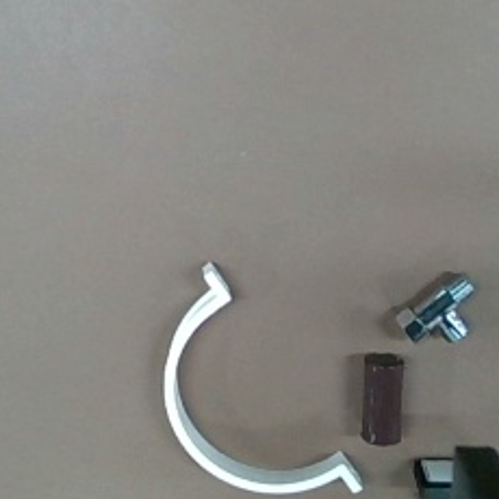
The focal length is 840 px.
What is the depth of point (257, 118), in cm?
60.3
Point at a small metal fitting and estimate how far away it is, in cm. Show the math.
Location: (437, 313)
Edge pixels: (430, 296), (459, 339)
Span in the image = sqrt((459 - 430)^2 + (339 - 296)^2) = 52 px
Real span: about 3.9 cm
Distance from the camera = focal length * real span / span in the image = 840 * 3.9 / 52 = 63.0 cm
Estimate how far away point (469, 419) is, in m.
0.632
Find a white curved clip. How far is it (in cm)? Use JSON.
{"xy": [259, 480], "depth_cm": 62.0}
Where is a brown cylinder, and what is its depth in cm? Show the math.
Location: (385, 372)
Edge pixels: (380, 444), (384, 355)
Span in the image = sqrt((384 - 380)^2 + (444 - 355)^2) = 89 px
Real span: about 6.6 cm
Distance from the camera = focal length * real span / span in the image = 840 * 6.6 / 89 = 62.3 cm
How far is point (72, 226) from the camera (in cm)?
61.2
